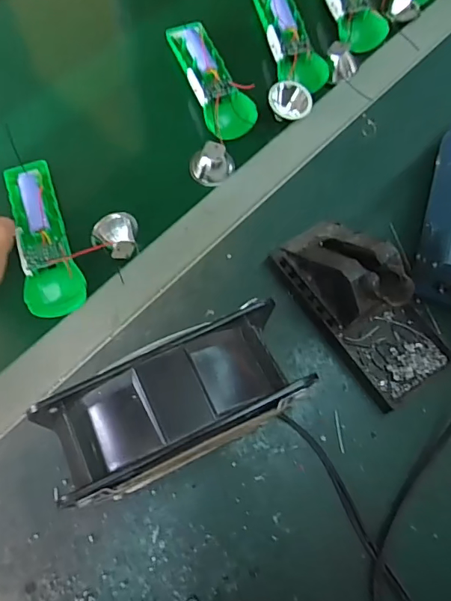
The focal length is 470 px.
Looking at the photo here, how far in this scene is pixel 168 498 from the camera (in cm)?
35.2

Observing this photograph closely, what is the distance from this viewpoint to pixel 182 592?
330 mm

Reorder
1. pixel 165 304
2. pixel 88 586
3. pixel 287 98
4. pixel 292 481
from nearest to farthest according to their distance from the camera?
pixel 88 586, pixel 292 481, pixel 165 304, pixel 287 98

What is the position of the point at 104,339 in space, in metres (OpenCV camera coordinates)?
(-0.104, 0.032, 0.391)

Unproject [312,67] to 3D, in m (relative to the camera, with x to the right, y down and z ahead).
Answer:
(0.085, -0.236, 0.479)

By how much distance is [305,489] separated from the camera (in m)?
0.36

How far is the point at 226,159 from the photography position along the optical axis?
1.476ft

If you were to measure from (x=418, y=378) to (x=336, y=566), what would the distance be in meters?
0.15

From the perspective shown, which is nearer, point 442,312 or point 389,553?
point 389,553

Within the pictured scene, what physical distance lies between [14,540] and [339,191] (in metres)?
0.40

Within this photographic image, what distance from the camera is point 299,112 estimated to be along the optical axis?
18.34 inches

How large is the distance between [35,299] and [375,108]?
0.37 m

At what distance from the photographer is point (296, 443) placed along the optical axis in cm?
37.7

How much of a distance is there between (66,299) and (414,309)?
292mm

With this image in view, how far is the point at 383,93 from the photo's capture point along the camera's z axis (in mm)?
474

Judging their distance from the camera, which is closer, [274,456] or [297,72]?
[274,456]

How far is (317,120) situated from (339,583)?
1.302 feet

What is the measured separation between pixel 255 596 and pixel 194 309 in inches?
8.43

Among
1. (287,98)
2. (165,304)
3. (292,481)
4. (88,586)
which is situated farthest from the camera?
(287,98)

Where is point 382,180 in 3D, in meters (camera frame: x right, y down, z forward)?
(0.144, -0.114, 0.458)

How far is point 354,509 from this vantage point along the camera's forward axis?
362 mm

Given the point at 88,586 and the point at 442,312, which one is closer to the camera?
the point at 88,586

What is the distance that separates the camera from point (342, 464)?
0.37 metres
